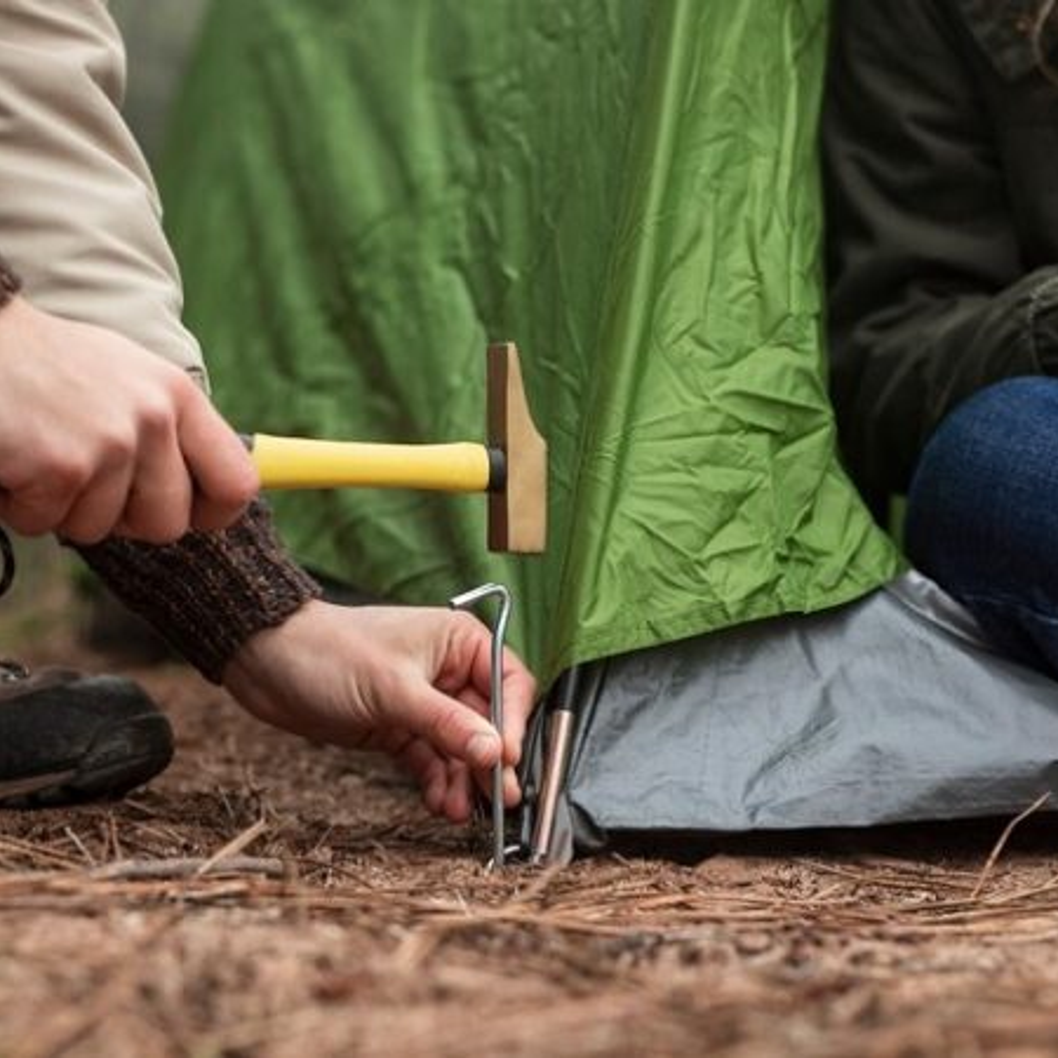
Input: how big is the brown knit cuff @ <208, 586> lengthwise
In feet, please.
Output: Approximately 0.3 feet.
